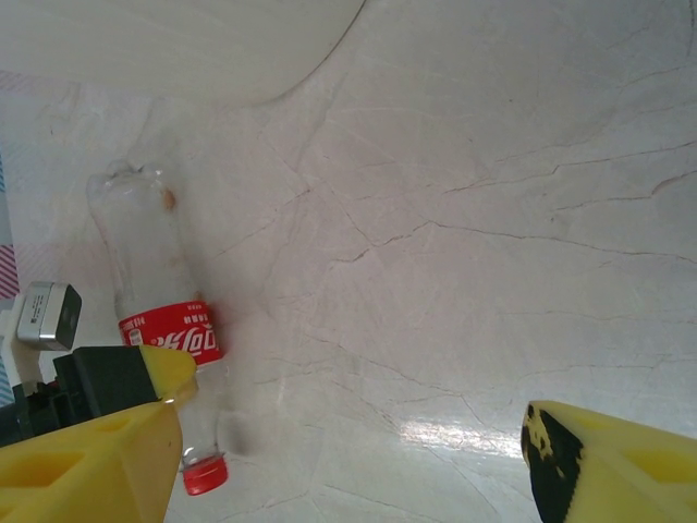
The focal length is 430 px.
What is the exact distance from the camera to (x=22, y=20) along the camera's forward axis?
158 mm

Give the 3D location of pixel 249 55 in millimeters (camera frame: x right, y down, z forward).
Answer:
(-50, -111, 228)

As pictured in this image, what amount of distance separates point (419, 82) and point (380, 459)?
0.664 ft

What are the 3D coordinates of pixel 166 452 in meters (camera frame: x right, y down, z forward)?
(-0.036, 0.039, 0.087)

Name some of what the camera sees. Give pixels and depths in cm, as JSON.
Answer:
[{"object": "pale marbled tabletop", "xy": [490, 163], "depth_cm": 18.9}]

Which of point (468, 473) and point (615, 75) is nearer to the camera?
point (615, 75)

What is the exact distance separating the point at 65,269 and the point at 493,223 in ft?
1.719

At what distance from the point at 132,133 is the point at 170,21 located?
23.3 centimetres

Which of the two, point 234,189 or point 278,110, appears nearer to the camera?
point 278,110

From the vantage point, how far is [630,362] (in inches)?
6.38

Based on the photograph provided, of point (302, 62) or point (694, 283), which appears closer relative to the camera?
point (694, 283)

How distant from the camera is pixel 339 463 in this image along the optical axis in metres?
0.262

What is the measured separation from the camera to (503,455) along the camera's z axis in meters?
0.196

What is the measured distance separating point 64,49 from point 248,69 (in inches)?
3.54

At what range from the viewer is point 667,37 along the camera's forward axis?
14.8 cm

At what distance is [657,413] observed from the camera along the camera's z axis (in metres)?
0.158

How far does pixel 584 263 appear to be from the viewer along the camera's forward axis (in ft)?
0.556

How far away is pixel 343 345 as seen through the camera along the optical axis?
0.252m
